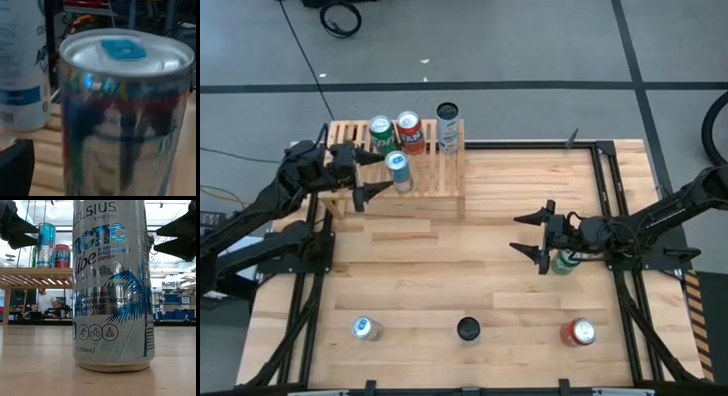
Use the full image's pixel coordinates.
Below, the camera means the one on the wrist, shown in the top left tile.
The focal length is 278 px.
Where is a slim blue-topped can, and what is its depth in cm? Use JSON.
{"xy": [123, 135], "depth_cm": 9.9}
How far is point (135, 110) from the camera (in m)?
0.094
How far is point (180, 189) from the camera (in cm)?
44.8
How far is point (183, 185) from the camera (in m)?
0.455
